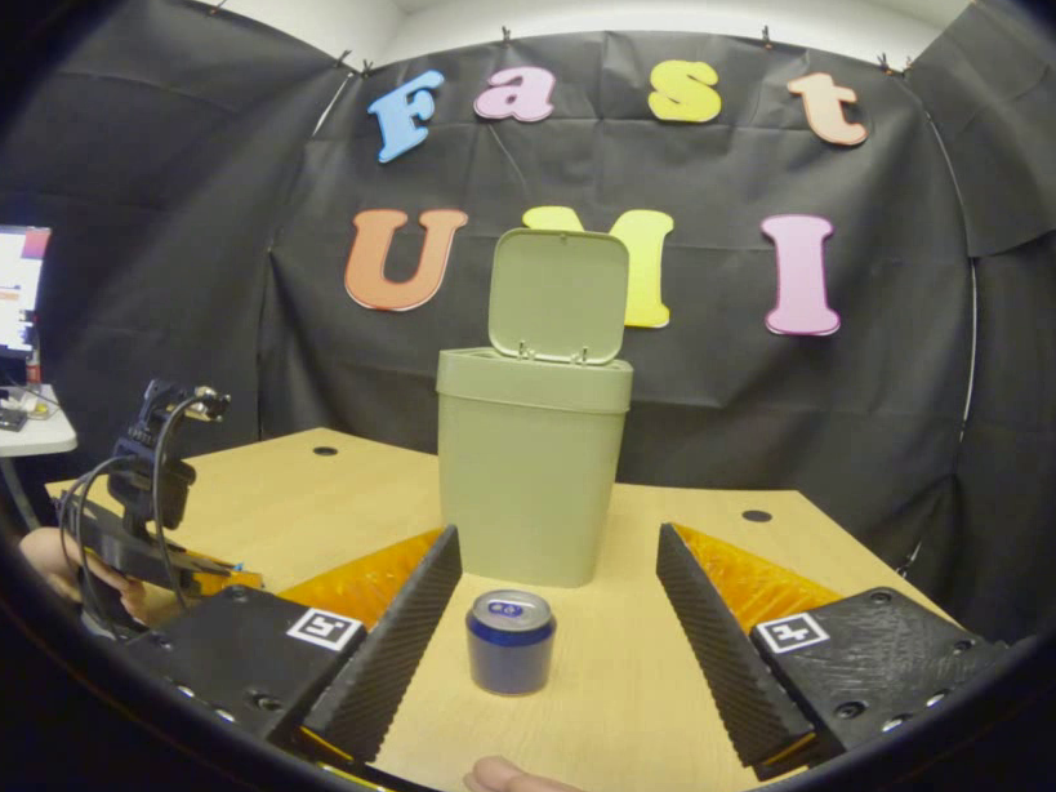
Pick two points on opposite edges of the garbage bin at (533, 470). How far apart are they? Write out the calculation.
Actual span ≈ 18.9 cm
Opposite edges: (438, 395), (625, 416)
Span in pixels = √((625 - 438)² + (416 - 395)²) = 188 px
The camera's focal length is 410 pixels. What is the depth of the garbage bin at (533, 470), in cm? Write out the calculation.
Depth = focal length · actual span / span in pixels = 410 · 18.9 / 188 = 41.2 cm
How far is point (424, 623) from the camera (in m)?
0.098
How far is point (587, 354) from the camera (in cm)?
57.6
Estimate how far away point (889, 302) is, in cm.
70.2
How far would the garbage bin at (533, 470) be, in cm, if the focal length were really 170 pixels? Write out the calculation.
Depth = focal length · actual span / span in pixels = 170 · 18.9 / 188 = 17.1 cm
